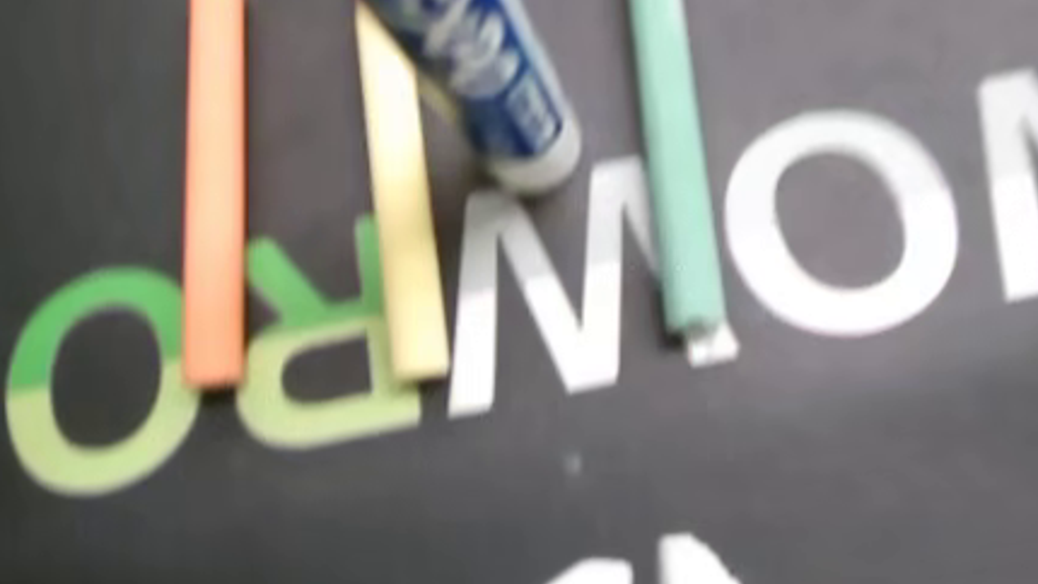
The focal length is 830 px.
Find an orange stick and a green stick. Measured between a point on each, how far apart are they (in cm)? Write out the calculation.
Orange stick: pixel (213, 172), depth ≈ 15.2 cm
Green stick: pixel (667, 112), depth ≈ 14.5 cm
Offset across the image ≈ 8.2 cm
Depth offset = 15.2 − 14.5 = 0.7 cm
Distance = √(offset across the image² + depth offset²) = √(8.2² + 0.7²) = 8.2 cm
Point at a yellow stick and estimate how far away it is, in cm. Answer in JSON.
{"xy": [401, 196], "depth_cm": 14.7}
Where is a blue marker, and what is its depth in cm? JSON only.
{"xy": [442, 25], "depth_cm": 9.3}
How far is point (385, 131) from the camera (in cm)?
15.1
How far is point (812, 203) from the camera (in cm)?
14.6
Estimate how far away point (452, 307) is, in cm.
14.8
